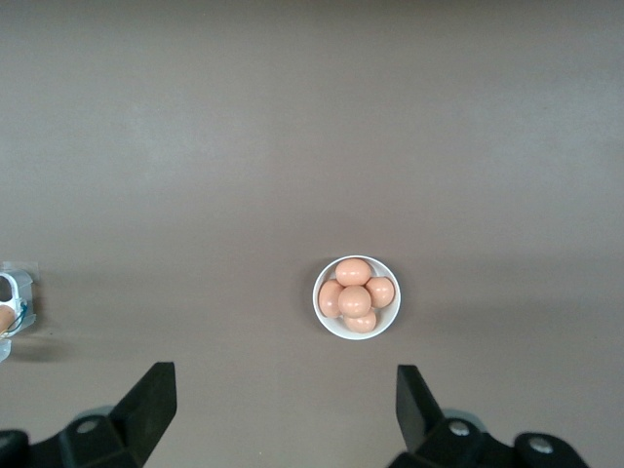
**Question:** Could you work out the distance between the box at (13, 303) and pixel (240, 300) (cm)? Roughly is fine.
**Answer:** 34 centimetres

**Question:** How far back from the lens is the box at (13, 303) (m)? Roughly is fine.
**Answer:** 0.56 metres

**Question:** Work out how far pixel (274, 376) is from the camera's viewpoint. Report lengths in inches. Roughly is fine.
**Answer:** 23 inches

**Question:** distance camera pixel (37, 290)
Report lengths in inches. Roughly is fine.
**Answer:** 23 inches

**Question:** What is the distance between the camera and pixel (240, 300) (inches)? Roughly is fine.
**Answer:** 23 inches

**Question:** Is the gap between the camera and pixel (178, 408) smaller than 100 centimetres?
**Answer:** yes

